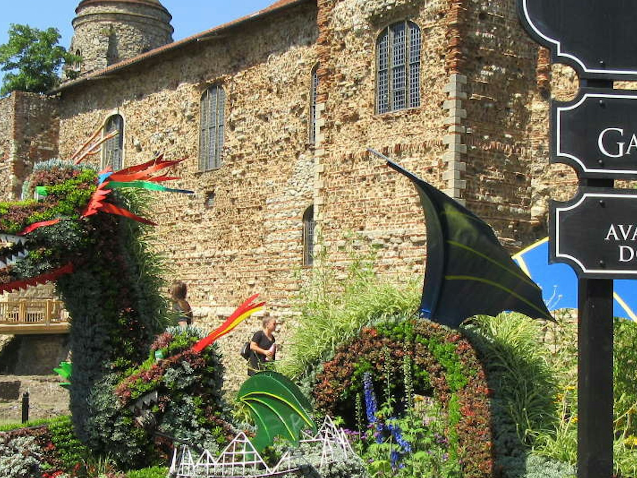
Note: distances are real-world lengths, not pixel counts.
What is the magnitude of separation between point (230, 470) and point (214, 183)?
64.0 ft

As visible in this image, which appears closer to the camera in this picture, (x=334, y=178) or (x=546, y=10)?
(x=546, y=10)

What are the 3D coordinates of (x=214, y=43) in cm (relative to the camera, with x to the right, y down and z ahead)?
(-293, -551, 2546)

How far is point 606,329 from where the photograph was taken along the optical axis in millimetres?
3691

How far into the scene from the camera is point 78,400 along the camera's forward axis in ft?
22.8

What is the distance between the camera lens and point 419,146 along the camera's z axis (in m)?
17.2

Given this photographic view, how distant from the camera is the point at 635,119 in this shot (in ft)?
12.4

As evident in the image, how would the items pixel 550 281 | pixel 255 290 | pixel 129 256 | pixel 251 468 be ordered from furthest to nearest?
1. pixel 255 290
2. pixel 550 281
3. pixel 129 256
4. pixel 251 468

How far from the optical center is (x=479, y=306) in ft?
23.8

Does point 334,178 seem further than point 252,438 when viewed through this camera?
Yes

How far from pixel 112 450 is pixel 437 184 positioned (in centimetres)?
1086

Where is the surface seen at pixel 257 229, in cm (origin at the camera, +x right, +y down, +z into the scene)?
(-161, -25, 2368)

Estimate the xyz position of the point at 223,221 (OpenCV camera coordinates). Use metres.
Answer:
(-2.65, -0.48, 24.87)

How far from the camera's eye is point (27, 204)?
6.84 meters

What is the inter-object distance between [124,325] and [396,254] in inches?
432

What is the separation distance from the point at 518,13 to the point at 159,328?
4431mm

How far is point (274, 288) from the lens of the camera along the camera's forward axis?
22.3 meters

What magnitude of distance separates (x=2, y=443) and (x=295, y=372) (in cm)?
323

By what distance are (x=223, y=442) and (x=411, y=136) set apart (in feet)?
38.1

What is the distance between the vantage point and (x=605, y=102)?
149 inches

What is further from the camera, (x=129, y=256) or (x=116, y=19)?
(x=116, y=19)

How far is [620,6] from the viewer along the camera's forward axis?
3886 millimetres

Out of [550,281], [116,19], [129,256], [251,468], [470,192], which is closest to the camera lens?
[251,468]
